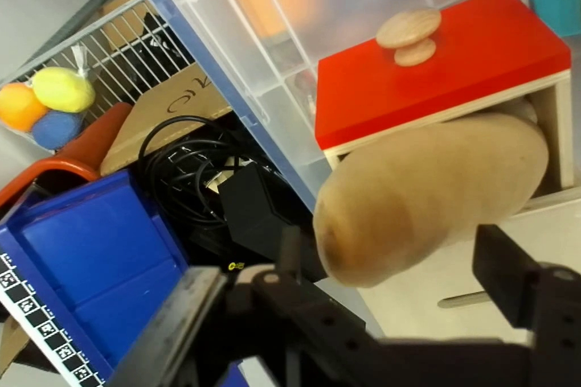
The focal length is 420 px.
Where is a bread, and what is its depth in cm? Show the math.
Location: (446, 177)
Edge pixels: (398, 131), (454, 241)
Apparent span = √((454 - 398)² + (241 - 131)²) = 123 px
Physical span ≈ 5.4 cm
Depth = focal length × physical span / apparent span = 420 × 5.4 / 123 = 18.4 cm
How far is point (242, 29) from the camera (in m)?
0.260
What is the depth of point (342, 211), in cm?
16.8
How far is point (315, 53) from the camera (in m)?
0.272
